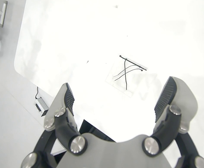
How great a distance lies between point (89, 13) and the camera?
342mm

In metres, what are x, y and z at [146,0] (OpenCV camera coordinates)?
(0.126, -0.240, 0.243)

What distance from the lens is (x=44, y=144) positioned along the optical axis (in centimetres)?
8.1

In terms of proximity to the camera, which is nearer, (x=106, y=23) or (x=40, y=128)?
(x=106, y=23)

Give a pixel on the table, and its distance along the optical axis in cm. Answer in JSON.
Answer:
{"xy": [76, 24], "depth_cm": 37.4}

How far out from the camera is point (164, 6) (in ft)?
0.73

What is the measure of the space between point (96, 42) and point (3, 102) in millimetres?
2756

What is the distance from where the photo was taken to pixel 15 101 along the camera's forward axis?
2.04 metres

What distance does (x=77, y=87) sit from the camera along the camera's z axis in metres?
0.40

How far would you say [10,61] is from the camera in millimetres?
2041

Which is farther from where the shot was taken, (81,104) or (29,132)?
(29,132)

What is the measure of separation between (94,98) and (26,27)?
523 mm

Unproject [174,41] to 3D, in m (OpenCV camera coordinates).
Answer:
(0.189, -0.112, 0.220)

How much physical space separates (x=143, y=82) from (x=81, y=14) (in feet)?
1.12

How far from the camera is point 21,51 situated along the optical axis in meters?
0.57

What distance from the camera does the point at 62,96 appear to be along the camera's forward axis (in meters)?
0.10

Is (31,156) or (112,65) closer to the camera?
(31,156)

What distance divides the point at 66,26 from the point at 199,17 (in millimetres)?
435
